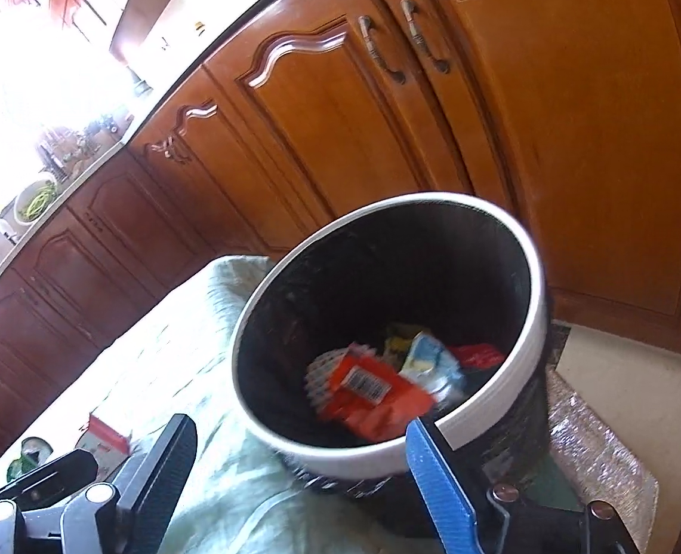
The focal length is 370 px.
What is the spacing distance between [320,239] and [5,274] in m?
1.526

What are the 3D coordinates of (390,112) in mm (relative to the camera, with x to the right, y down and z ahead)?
(83, -260, 536)

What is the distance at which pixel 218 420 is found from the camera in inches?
9.15

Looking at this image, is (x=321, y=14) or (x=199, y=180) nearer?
(x=321, y=14)

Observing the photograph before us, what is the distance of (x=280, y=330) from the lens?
27.4cm

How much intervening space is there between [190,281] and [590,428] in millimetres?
520

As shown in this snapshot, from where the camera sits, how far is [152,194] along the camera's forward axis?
1444 mm

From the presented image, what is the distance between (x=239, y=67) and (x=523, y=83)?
0.520 metres

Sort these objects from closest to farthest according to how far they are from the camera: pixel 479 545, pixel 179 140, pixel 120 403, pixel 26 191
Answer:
pixel 479 545, pixel 120 403, pixel 179 140, pixel 26 191

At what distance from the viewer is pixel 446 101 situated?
46.3cm

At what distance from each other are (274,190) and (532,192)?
0.648m

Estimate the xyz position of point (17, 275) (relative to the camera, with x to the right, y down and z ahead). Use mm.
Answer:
(-1306, -57, 1076)

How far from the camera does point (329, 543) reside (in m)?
0.159

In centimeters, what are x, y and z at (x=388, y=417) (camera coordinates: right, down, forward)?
(3.3, 8.9, 22.4)

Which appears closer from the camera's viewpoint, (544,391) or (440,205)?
(544,391)

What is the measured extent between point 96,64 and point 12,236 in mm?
1066

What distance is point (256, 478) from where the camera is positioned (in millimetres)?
187

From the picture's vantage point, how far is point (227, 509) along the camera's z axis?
6.75 inches

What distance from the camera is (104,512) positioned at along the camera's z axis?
0.182 feet

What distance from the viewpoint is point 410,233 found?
0.934ft

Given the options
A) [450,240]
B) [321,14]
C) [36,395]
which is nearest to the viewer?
[450,240]

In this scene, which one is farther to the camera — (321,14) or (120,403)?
(321,14)

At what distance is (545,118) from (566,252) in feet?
0.742
